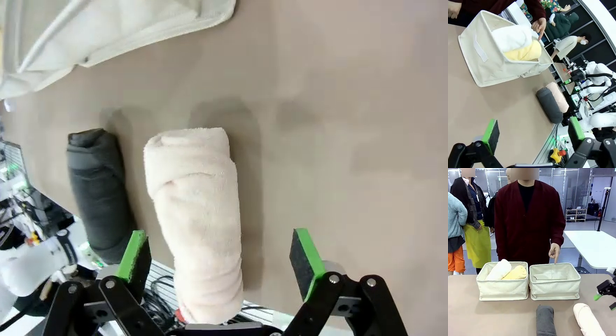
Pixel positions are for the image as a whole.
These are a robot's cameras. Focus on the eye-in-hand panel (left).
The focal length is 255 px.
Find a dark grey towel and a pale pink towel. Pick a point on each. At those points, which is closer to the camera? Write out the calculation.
Dark grey towel: pixel (97, 189), depth ≈ 30.5 cm
Pale pink towel: pixel (200, 210), depth ≈ 20.2 cm
Comparison: 20.2 < 30.5
Closer to the camera: pale pink towel
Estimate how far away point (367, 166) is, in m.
0.180
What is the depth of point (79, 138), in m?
0.292
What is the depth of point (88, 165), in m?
0.288
